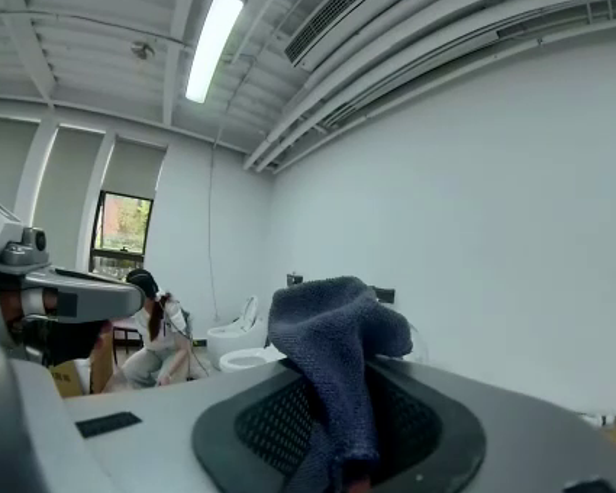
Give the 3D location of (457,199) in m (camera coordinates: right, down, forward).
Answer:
(0.798, -0.261, 1.000)

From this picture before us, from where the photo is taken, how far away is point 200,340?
2740 mm

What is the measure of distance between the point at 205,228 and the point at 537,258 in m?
3.266

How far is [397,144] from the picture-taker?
141.0cm

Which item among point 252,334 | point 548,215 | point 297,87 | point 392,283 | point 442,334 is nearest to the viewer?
point 548,215

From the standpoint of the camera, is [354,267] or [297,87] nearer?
[354,267]

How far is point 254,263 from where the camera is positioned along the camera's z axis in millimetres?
3146

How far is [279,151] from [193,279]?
1.942 meters

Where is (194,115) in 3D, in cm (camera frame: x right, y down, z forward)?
(-147.8, -163.6, 246.1)

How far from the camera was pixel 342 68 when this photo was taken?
4.104 ft

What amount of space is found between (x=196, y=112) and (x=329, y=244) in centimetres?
233.2

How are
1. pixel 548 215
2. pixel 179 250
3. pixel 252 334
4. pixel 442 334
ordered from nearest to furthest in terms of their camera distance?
pixel 548 215 → pixel 442 334 → pixel 252 334 → pixel 179 250

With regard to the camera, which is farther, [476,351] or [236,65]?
[236,65]

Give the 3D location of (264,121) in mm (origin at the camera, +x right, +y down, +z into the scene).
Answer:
(-579, -1554, 2545)

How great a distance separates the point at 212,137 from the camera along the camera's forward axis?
2.685 m

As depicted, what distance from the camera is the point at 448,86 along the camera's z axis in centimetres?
107.8

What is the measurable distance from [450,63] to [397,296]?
5.410ft

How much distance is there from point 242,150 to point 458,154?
2.721m

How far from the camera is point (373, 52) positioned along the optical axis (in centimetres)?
105.7

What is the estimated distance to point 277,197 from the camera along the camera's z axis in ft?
10.038

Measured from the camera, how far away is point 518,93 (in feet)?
2.297

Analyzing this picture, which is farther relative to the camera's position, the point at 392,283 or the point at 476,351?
the point at 392,283

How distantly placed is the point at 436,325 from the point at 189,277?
2.838 metres
